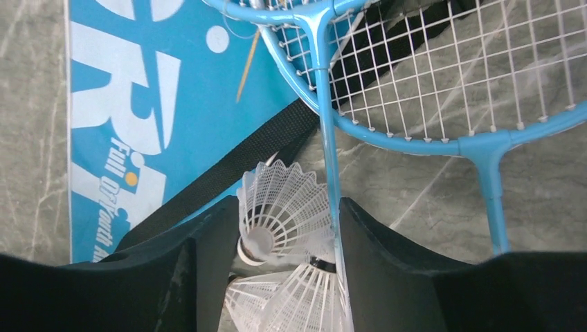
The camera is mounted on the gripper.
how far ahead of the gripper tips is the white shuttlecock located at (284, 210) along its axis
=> 0.9 centimetres
